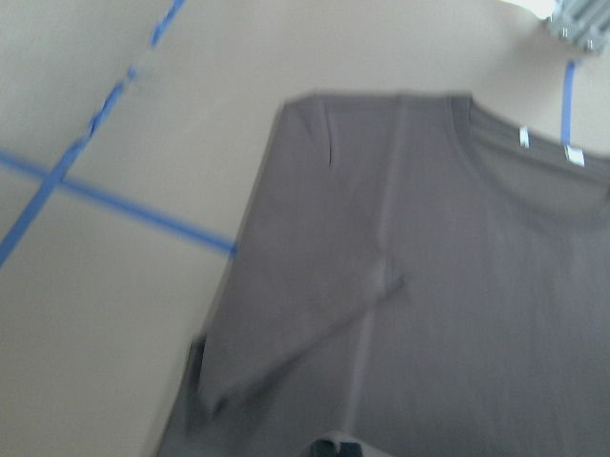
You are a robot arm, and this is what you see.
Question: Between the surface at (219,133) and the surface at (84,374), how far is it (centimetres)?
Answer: 20.3

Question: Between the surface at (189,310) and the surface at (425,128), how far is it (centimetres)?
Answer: 26.8

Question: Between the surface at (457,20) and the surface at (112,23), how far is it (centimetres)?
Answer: 35.5

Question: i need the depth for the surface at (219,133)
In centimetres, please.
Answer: 36.5

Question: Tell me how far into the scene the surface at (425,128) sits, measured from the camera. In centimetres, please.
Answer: 41.4

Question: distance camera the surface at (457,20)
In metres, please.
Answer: 0.488

